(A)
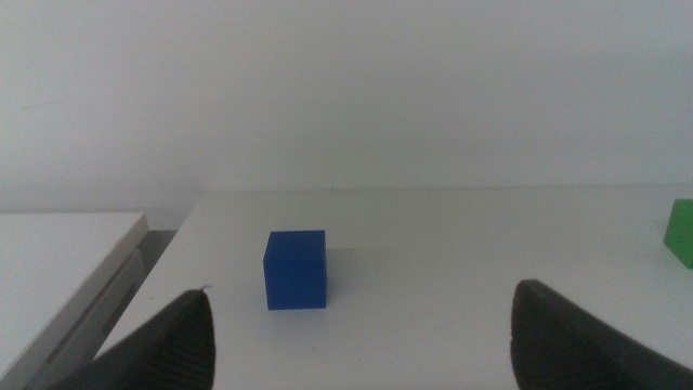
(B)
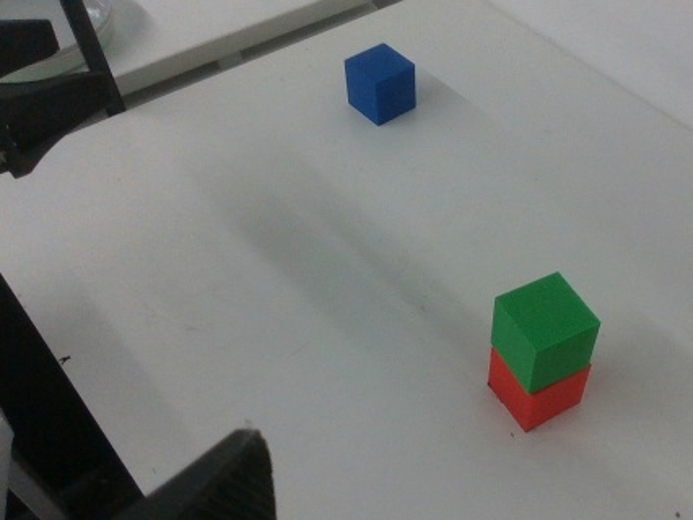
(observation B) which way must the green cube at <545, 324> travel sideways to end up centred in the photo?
Left.
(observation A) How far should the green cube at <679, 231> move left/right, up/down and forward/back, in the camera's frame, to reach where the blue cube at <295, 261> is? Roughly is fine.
37 centimeters left; 2 centimeters down; 8 centimeters back.
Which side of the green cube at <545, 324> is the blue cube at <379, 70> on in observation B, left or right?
Left.
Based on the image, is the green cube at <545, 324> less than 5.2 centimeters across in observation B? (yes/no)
No.
